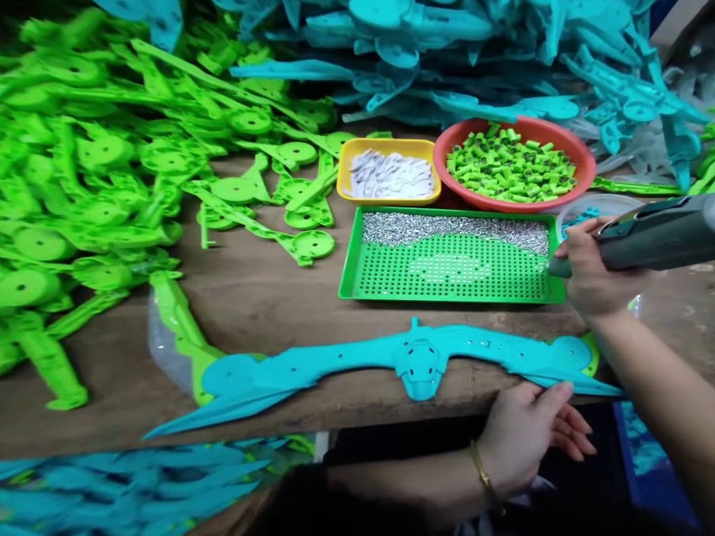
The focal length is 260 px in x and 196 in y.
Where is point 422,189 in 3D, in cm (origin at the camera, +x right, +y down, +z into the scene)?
(7.9, -13.4, 32.7)

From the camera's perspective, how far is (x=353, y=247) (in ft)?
1.04

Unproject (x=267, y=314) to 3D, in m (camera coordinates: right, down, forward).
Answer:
(-0.090, 0.069, 0.355)

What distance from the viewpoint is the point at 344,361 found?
285mm

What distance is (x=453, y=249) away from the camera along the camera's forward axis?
0.982 ft

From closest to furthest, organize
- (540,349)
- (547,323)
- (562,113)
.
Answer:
1. (540,349)
2. (547,323)
3. (562,113)

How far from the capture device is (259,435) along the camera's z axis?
0.32m

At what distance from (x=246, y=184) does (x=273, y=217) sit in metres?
0.06

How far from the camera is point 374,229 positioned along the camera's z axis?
331 millimetres

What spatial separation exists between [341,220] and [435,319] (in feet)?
0.68

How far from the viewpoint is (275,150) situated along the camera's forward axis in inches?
16.03

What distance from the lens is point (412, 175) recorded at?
0.34 meters

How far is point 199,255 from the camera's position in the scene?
41.2cm

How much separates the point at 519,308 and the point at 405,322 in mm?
138

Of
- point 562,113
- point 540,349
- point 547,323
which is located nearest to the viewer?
point 540,349

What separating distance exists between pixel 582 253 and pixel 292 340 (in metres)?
0.32

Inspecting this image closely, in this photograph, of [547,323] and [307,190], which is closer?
[547,323]

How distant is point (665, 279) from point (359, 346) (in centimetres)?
39.4

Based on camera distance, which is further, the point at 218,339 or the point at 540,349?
the point at 218,339

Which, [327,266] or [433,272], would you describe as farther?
[327,266]

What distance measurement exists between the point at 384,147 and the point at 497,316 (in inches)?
12.56

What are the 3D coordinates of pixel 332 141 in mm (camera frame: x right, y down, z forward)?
(-30, -229, 397)

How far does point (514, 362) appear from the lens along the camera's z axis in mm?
222
